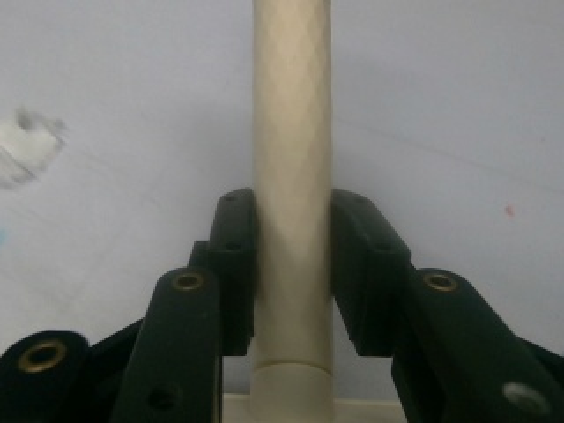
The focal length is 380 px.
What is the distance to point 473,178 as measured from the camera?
0.163 meters

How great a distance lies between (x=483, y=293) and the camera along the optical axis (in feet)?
0.462

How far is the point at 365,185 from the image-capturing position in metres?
0.162

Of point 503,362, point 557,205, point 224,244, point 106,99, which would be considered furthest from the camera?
point 106,99

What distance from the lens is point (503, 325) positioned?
63mm

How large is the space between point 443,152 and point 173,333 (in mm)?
147

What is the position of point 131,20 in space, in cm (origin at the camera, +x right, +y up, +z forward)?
(-8.7, 11.0, 21.5)

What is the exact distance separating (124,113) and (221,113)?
4.7cm

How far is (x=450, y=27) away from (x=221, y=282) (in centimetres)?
20.0

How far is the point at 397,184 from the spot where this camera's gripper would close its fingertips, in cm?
7.0

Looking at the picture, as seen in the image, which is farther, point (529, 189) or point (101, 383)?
point (529, 189)

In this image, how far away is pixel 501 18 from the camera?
0.210m

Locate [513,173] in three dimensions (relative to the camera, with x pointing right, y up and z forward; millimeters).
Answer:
(96, 16, 165)

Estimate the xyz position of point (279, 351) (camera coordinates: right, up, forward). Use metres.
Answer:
(-0.001, -0.033, 0.091)

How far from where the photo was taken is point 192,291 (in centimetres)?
6.9

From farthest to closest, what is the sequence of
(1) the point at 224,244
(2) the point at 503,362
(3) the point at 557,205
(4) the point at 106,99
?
(4) the point at 106,99 > (3) the point at 557,205 > (1) the point at 224,244 > (2) the point at 503,362

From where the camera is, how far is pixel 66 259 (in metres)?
0.146

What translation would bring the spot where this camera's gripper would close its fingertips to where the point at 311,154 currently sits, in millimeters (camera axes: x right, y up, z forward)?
(5, 20, -19)

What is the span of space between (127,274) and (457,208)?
13.2 centimetres

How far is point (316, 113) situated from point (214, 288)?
50 mm

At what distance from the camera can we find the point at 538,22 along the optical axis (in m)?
0.209

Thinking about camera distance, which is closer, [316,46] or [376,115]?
[316,46]

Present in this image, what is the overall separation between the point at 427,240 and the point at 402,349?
3.24 inches

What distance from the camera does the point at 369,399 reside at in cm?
11.3

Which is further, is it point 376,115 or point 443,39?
point 443,39

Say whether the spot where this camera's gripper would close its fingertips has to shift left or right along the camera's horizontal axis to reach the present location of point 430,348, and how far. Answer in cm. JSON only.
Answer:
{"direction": "right", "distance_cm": 2.1}

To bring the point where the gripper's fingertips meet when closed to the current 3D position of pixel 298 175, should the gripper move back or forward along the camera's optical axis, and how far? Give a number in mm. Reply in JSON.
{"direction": "back", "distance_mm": 20}
